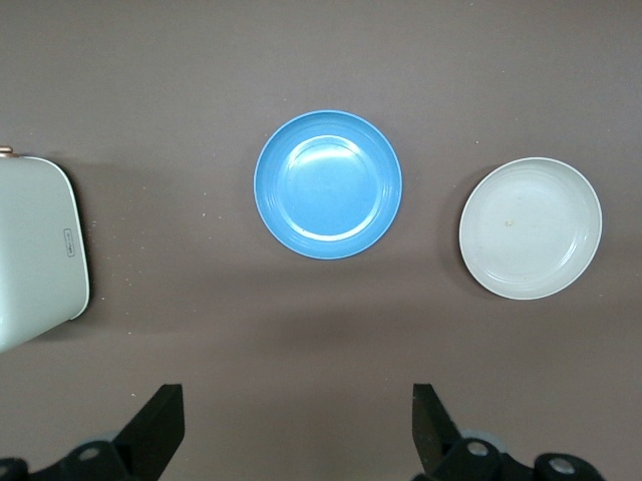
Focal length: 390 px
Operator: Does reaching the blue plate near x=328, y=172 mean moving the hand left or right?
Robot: The blue plate? right.
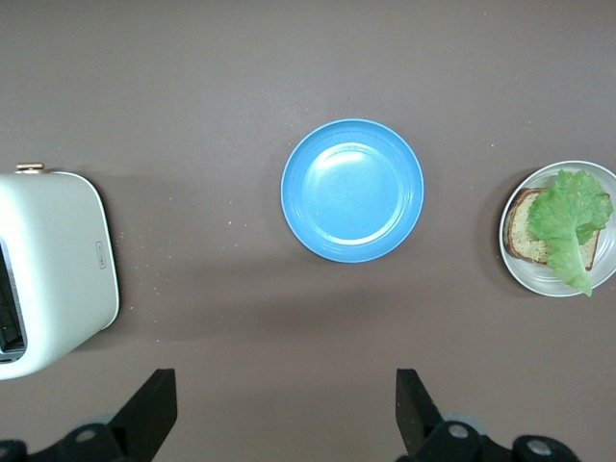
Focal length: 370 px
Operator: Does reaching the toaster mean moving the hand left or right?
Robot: The toaster? left.
